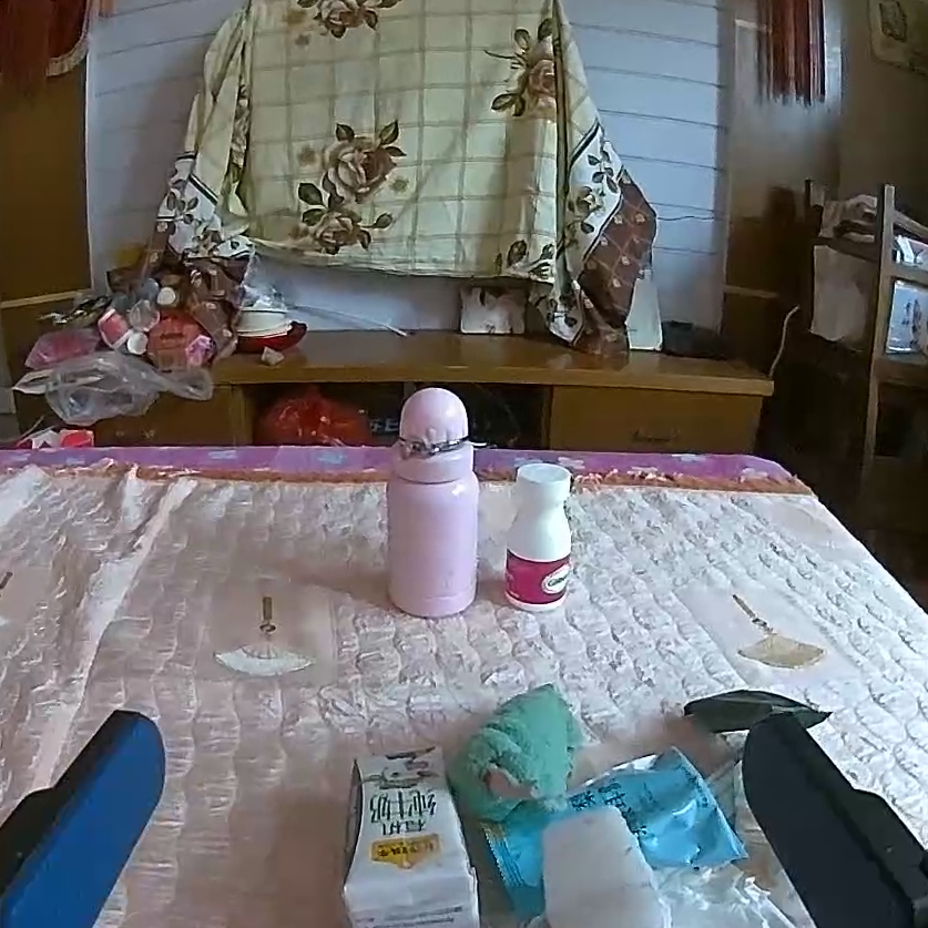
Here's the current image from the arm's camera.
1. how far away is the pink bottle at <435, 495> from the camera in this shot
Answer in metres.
0.476 m
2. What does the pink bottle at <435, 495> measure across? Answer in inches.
2.5 in
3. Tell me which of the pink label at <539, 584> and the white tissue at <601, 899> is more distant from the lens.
The pink label
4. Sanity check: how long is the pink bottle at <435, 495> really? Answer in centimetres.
17.1 cm
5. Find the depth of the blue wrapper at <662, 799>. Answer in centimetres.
30.7 cm
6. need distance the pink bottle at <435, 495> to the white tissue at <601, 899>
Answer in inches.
12.2 in
